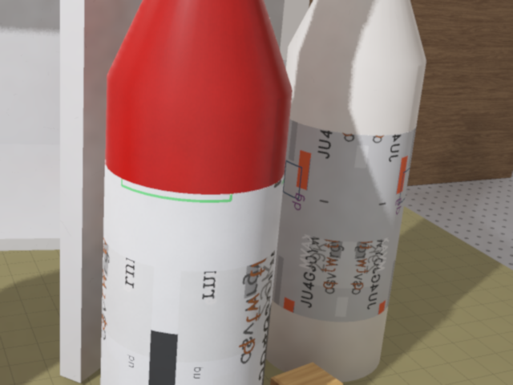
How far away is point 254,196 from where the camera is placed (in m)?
0.31

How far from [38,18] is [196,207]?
54.7 centimetres

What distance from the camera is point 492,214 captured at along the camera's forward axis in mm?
2851

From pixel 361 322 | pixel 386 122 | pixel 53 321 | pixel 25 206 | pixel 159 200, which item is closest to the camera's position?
pixel 159 200

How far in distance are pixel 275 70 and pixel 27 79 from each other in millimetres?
552

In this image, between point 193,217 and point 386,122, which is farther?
point 386,122

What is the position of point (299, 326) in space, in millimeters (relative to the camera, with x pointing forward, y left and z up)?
(446, -25, -77)

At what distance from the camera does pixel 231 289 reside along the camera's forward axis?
31.4 cm

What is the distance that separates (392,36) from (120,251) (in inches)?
7.13

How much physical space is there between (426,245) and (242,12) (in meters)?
0.42

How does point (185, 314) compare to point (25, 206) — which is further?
point (25, 206)

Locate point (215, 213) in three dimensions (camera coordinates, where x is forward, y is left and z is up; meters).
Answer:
(0.299, 0.016, -0.008)

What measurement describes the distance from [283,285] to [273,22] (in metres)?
0.20

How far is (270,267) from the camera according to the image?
1.088 ft

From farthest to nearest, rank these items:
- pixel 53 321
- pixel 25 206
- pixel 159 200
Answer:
pixel 25 206
pixel 53 321
pixel 159 200

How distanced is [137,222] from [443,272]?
37.2 centimetres

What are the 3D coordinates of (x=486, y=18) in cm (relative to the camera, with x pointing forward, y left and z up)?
(297.2, -88.4, 66.5)

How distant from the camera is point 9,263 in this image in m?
0.57

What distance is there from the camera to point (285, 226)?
1.435ft

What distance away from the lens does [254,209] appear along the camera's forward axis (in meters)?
0.31

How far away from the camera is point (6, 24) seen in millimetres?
770

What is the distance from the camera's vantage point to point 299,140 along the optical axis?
1.371 feet
